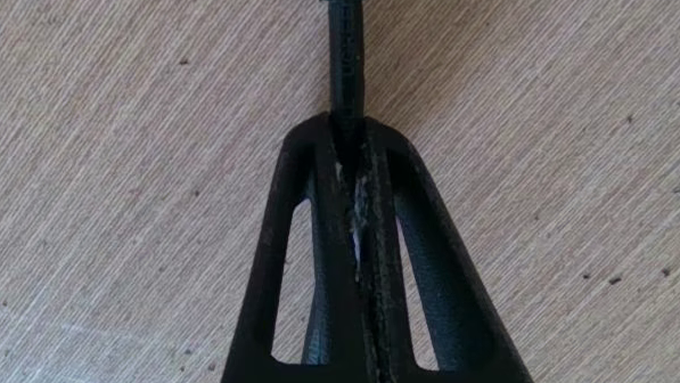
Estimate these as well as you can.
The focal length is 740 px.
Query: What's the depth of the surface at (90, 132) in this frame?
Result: 11.5 cm
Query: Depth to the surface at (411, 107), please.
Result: 11.8 cm
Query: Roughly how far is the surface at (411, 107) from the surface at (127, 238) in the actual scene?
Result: 5.2 cm
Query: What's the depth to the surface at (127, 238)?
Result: 12.3 cm
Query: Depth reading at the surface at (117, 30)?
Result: 10.9 cm
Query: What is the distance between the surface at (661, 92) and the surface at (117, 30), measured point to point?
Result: 8.5 cm
